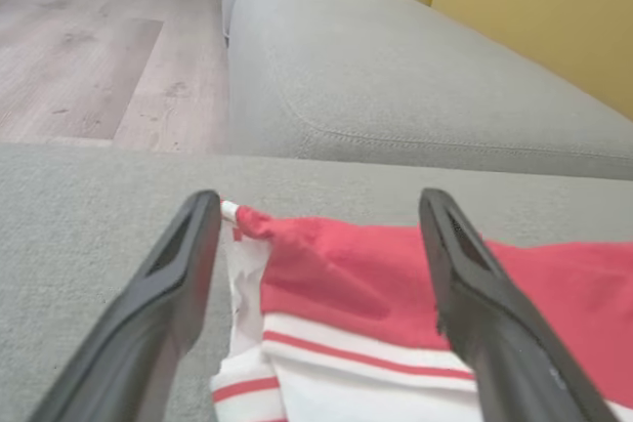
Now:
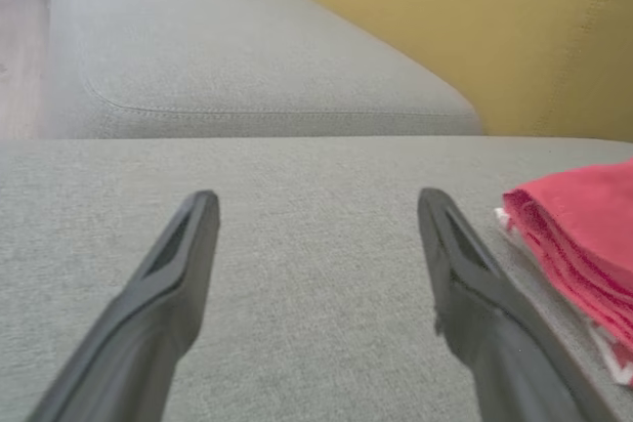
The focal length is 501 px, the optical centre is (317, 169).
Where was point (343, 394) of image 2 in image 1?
out of view
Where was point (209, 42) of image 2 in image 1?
[395, 73]
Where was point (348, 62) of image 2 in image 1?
[530, 98]
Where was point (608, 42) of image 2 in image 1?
out of view
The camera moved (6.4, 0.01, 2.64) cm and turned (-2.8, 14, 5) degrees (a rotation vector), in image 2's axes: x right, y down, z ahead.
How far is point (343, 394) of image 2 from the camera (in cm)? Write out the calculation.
In image 1: out of view, so can't triangulate
Depth ≈ 18.6 cm
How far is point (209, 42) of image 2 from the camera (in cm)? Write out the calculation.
In image 1: (395, 73)
Lens distortion: small
Corrected for the turn = (395, 73) rotated by (2.8, -14, -5) degrees = (262, 47)
Disparity in x = 262 - 209 = 53 px
Pixels from centre = 262 - 317 = -55 px
Depth = (focal length · move right - pixels from centre · move ahead) / disparity = (501 · 6.4 - (-55) · 2.64) / 53 = (3206.4 - (-145.2)) / 53 = 3351.6 / 53 = 63.2 cm
